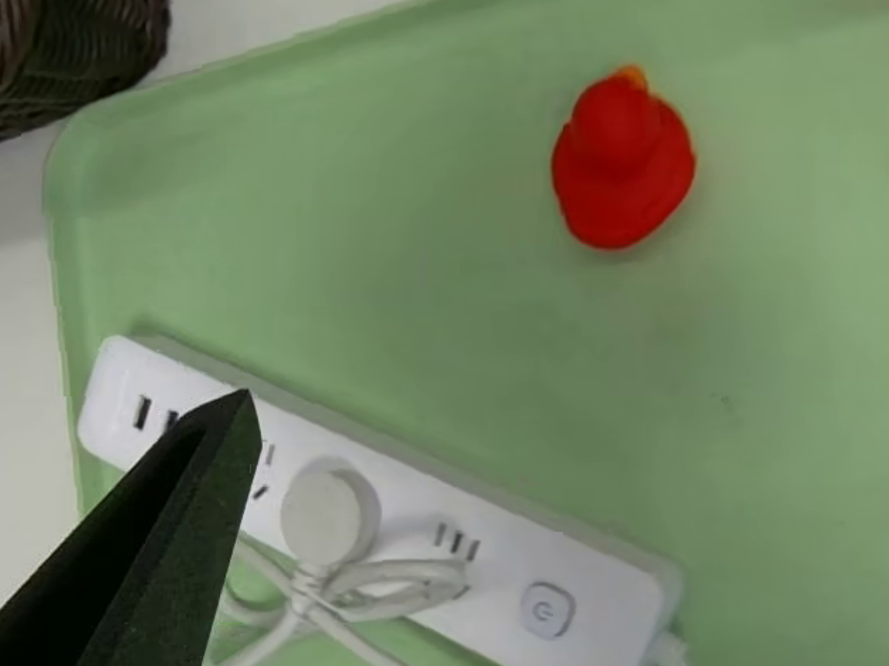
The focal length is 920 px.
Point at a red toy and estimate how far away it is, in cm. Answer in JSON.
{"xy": [621, 165], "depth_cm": 27.4}
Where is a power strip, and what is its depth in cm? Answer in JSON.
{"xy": [565, 610], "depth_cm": 28.6}
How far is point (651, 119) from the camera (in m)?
0.269
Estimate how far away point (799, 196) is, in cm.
28.7
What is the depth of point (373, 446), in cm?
31.6
